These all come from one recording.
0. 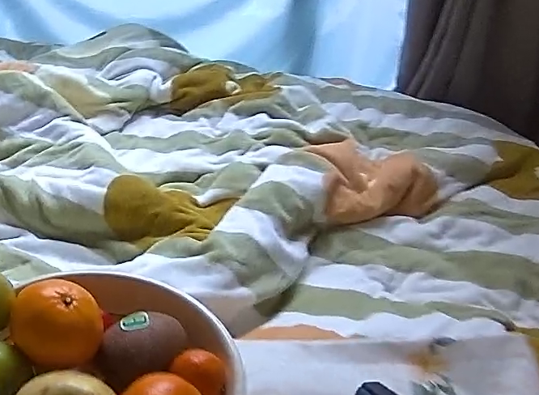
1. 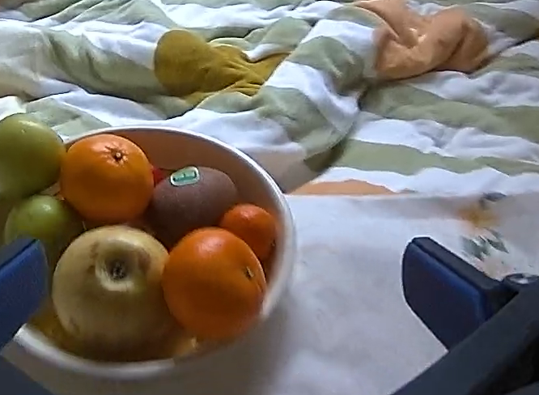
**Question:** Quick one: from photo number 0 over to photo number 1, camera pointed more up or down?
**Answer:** down

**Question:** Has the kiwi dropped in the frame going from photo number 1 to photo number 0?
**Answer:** yes

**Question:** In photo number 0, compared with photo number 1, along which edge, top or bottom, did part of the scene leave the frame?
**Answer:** bottom

